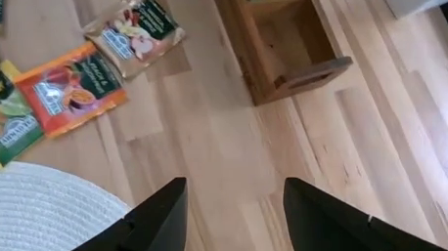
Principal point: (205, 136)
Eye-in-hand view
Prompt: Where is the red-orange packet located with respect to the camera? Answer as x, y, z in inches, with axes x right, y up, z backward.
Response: (-4.9, 1.6, -11.0)

